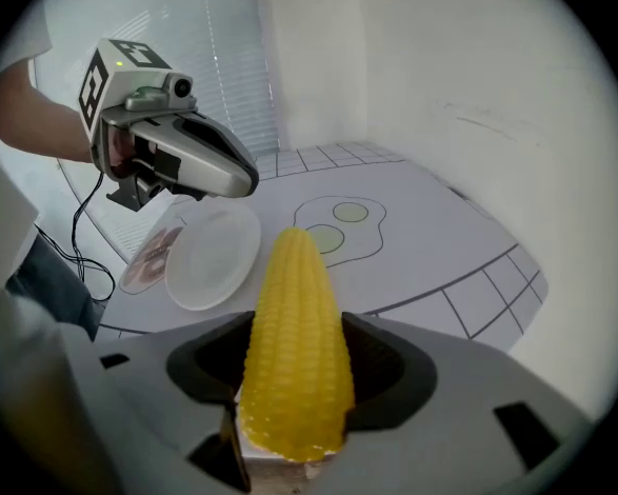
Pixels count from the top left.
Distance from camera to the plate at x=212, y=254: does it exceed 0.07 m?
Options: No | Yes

Yes

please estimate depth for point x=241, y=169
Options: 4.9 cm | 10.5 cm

10.5 cm

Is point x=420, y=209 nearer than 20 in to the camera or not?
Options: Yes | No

Yes

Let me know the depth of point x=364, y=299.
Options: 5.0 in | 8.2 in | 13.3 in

5.0 in

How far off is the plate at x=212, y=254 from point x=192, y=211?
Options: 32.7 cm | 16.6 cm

16.6 cm

